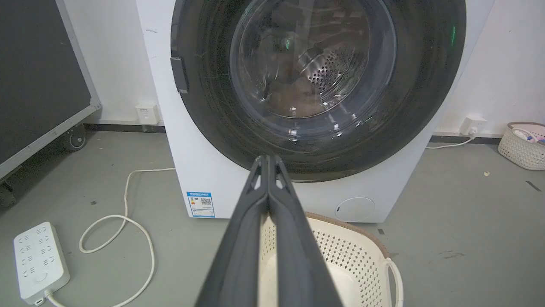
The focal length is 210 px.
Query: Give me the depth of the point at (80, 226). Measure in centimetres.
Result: 64.1
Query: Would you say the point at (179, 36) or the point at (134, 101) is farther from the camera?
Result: point at (134, 101)
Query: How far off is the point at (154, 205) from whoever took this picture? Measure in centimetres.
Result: 71.6
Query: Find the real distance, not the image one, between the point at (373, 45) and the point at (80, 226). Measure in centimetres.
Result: 94.6
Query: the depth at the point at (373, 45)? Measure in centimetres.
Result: 38.0
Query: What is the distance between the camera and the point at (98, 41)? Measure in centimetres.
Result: 84.7
